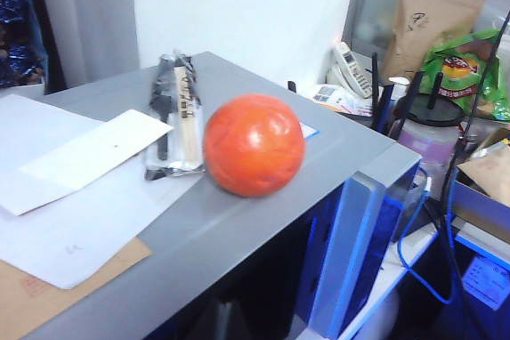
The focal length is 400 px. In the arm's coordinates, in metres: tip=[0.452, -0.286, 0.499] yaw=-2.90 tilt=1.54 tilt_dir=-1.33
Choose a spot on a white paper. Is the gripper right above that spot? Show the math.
White paper: at (52, 190)
Where the gripper would land: below the image
Offset right in the image ≈ -0.140 m
Offset up in the image ≈ 0.171 m
Image right, in the arm's axes = (cos(yaw), sin(yaw)) = (cos(-2.90), sin(-2.90)) = (-0.971, -0.239)
Image up, in the arm's axes = (-sin(yaw), cos(yaw)) = (0.239, -0.971)
Move = offset right * image right + offset up * image up = -0.140 * (-0.971, -0.239) + 0.171 * (0.239, -0.971) = (0.177, -0.133) m
New position = tip + move = (0.452, -0.286) + (0.177, -0.133) = (0.629, -0.419) m
Length of the move = sqrt(0.177^2 + (-0.133)^2) = 0.221 m
Lined up (within 0.02 m)? 0.221 >= 0.02, so no
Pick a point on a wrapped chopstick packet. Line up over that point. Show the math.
Wrapped chopstick packet: at (174, 115)
Where the gripper would land: below the image
Offset right in the image ≈ -0.075 m
Offset up in the image ≈ 0.278 m
Image right, in the arm's axes = (cos(yaw), sin(yaw)) = (cos(-2.90), sin(-2.90)) = (-0.971, -0.239)
Image up, in the arm's axes = (-sin(yaw), cos(yaw)) = (0.239, -0.971)
Move = offset right * image right + offset up * image up = -0.075 * (-0.971, -0.239) + 0.278 * (0.239, -0.971) = (0.139, -0.252) m
New position = tip + move = (0.452, -0.286) + (0.139, -0.252) = (0.591, -0.538) m
Length of the move = sqrt(0.139^2 + (-0.252)^2) = 0.288 m
Lined up to begin with (within 0.02 m)? 0.288 >= 0.02, so no
